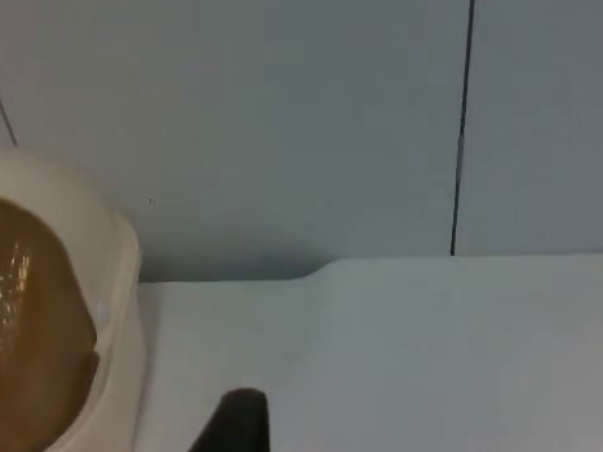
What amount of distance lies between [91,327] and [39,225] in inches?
3.18

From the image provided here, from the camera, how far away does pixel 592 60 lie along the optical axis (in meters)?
0.625

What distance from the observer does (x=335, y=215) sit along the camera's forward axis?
752 mm

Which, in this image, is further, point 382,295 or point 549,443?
point 382,295

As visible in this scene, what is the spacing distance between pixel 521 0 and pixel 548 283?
27.4cm

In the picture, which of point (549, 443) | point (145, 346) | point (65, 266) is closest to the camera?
point (65, 266)

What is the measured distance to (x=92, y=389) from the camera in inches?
20.17

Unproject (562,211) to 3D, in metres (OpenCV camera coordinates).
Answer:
(0.243, -0.014, 0.737)

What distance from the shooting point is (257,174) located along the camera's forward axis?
720 millimetres

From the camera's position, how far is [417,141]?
0.685 metres

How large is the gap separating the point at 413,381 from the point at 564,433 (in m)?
0.123

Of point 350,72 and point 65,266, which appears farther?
point 350,72

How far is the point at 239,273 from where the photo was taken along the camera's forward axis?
81.3 centimetres

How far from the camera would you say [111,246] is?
0.583m

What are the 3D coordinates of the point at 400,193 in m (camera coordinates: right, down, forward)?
(0.092, -0.031, 0.728)

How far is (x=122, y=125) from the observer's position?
689 millimetres

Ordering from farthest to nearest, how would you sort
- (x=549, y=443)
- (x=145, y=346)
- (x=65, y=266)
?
1. (x=145, y=346)
2. (x=549, y=443)
3. (x=65, y=266)

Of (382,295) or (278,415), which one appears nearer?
(278,415)

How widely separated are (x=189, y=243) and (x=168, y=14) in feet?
0.823

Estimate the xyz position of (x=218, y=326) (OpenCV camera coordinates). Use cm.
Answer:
(-7.6, 9.2, 72.4)

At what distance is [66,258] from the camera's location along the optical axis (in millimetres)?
522

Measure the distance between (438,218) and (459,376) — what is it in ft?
0.522

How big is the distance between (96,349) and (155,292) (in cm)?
22.7
